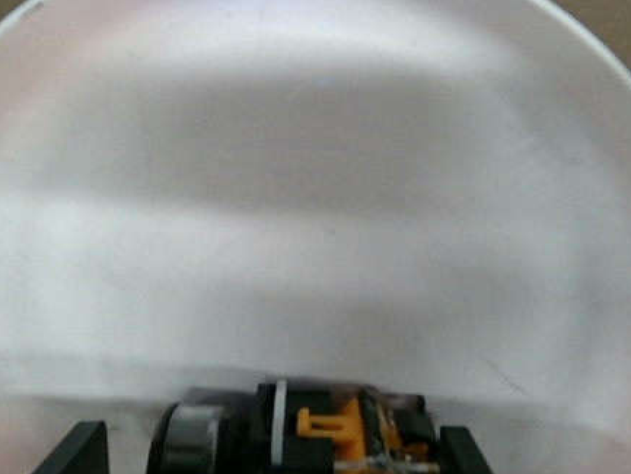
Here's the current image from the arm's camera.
Prompt: I need to know: is pixel <147, 114> over 10 cm from the camera?
Response: Yep.

Prompt: What distance is there between pixel <506, 64> and pixel <532, 47>?
Response: 0.7 cm.

Prompt: Pixel <147, 114> to pixel <346, 442>, how far?
Response: 8.7 cm.

Prompt: Guess how far pixel <105, 26> is from the lens.
Response: 11.3 cm.

Prompt: So how far away from us is pixel <346, 442> in this picture?
Response: 12.9 cm.

Prompt: Give me the range from the camera to pixel <279, 0>.
Response: 11.4 cm.

Prompt: i need the depth for pixel <532, 47>
Response: 10.9 cm.

